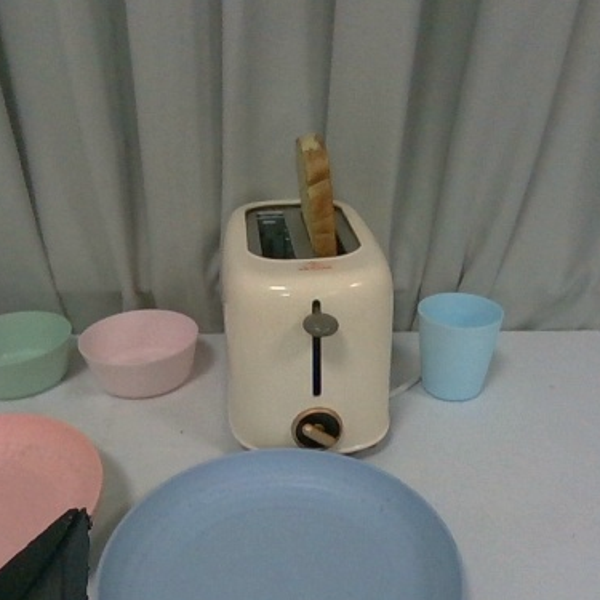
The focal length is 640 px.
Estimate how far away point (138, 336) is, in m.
0.680
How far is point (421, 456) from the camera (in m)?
0.530
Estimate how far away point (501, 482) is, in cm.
50.1
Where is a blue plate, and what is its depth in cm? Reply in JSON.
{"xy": [280, 589], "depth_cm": 40.6}
